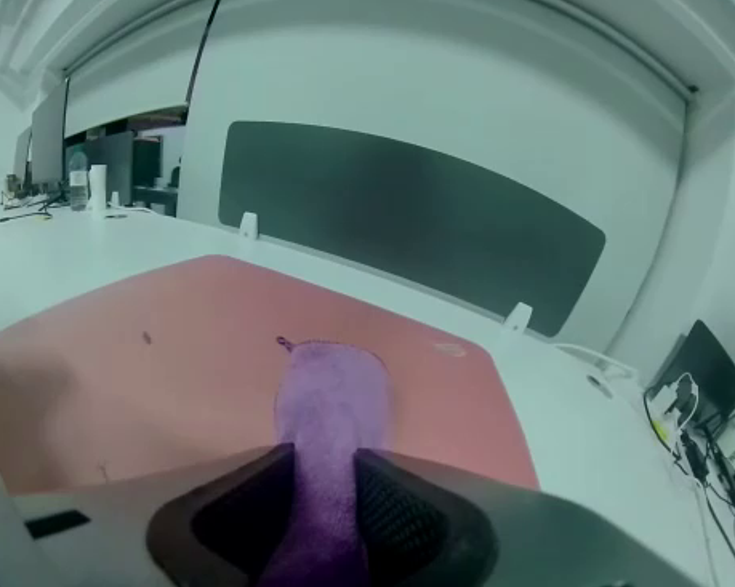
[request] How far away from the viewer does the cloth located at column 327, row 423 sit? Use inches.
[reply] 4.0 inches
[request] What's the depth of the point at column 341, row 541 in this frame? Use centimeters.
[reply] 7.1 centimeters
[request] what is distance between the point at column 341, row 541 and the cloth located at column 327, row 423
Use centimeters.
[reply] 5.5 centimeters
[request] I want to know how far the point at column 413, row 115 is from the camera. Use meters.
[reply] 0.616 meters
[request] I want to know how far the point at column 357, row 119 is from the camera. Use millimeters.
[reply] 641 millimeters
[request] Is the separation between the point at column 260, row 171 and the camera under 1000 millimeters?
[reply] yes
